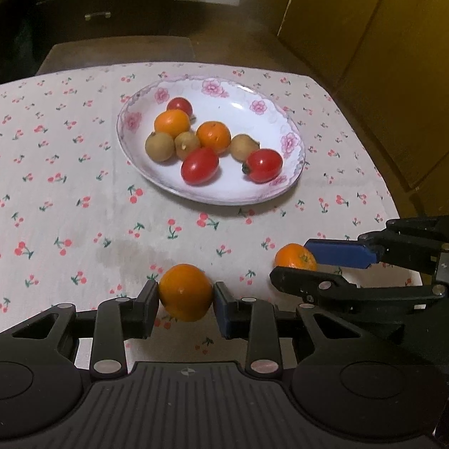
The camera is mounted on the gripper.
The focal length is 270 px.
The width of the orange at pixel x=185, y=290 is 3 centimeters.
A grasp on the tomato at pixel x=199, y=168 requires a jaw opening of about 4 centimeters.
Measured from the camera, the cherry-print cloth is 21 centimeters away.
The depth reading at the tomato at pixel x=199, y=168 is 22 centimeters.
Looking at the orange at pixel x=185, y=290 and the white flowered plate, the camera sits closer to the orange.
